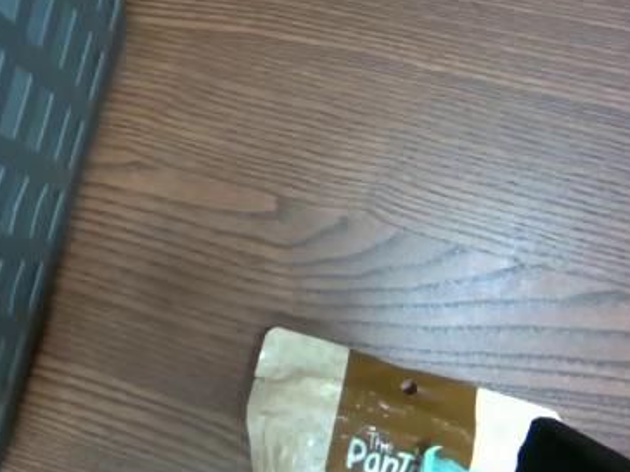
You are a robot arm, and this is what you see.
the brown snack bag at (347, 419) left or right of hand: right
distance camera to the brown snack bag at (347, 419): 27.0cm
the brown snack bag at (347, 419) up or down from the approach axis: down
